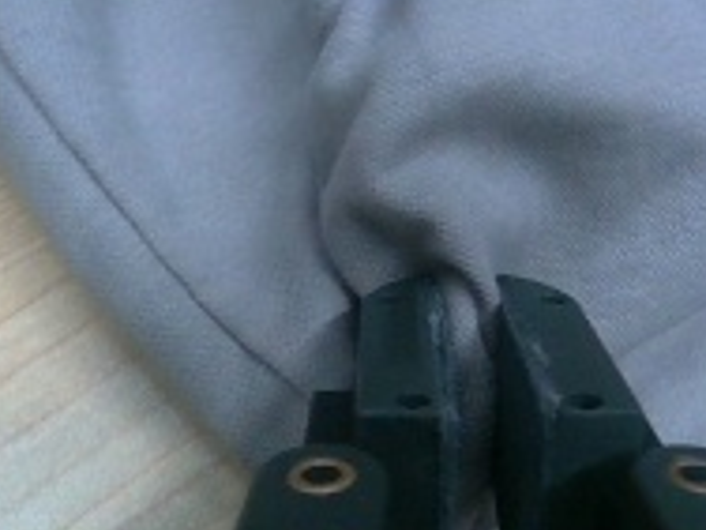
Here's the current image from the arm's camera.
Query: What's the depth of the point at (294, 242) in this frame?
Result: Somewhere near 10.4 centimeters.
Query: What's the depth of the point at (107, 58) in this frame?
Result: Somewhere near 12.0 centimeters.
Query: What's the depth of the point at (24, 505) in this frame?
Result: Somewhere near 10.5 centimeters.
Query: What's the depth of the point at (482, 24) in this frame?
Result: Somewhere near 10.1 centimeters.
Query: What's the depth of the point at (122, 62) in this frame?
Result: Somewhere near 12.0 centimeters.
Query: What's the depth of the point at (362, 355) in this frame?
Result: Somewhere near 8.4 centimeters.
